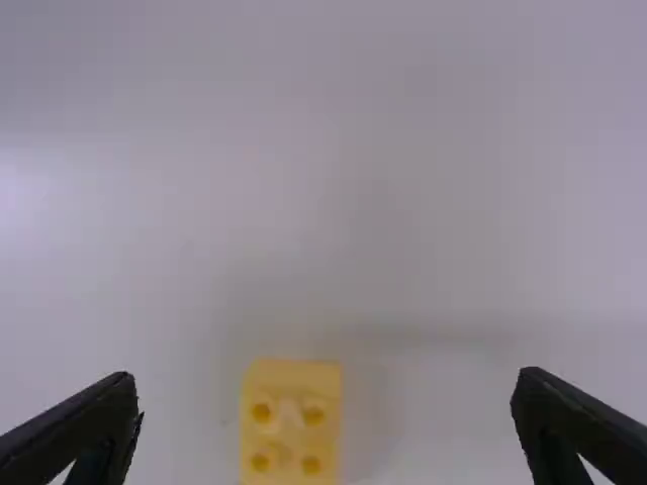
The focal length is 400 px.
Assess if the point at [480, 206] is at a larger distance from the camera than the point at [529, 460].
yes

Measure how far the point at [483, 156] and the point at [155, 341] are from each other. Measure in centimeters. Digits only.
12.7

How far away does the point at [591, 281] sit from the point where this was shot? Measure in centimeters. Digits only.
12.8

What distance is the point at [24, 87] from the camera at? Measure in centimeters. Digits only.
13.0

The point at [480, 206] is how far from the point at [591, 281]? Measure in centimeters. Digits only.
4.4

